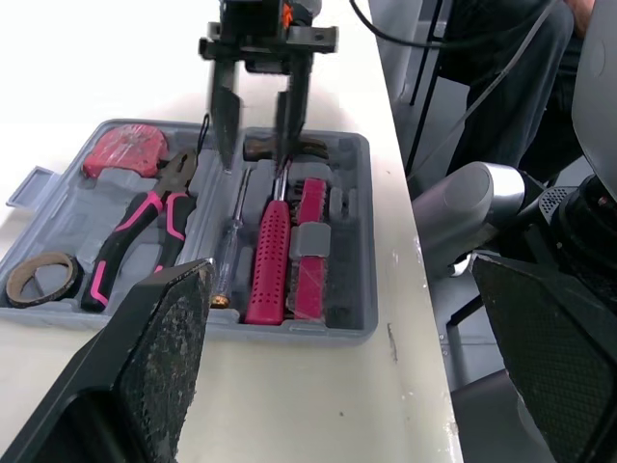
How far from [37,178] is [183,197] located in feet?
0.415

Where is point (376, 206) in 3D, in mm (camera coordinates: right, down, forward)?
(51, -21, 299)

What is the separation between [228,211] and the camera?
276 millimetres

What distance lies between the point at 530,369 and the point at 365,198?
214 mm

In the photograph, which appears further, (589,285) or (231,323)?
(589,285)

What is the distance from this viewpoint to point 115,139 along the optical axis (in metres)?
0.321

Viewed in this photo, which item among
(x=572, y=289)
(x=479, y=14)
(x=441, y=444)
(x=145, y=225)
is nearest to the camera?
(x=572, y=289)

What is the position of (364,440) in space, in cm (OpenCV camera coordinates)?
(2.8, 11.0, 20.0)

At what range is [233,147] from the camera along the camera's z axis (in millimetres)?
230

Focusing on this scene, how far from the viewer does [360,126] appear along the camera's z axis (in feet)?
1.205

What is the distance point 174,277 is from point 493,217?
1.267 ft

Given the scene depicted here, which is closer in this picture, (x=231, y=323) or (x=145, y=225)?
(x=231, y=323)

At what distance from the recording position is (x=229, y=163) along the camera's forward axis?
23.4 cm

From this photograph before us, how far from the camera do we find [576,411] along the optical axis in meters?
0.064

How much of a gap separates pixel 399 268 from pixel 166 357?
0.704ft

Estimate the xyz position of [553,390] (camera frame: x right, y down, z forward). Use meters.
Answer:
(0.045, 0.029, 0.070)

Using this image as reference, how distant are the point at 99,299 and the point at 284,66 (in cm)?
17.9

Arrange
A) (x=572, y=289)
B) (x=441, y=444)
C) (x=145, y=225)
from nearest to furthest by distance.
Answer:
(x=572, y=289), (x=441, y=444), (x=145, y=225)

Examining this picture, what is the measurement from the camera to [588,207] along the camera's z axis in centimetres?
29.8

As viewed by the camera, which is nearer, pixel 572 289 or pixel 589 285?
pixel 572 289

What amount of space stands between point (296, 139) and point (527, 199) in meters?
0.277

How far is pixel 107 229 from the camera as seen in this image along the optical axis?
0.266 m

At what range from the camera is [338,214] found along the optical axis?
27.7cm
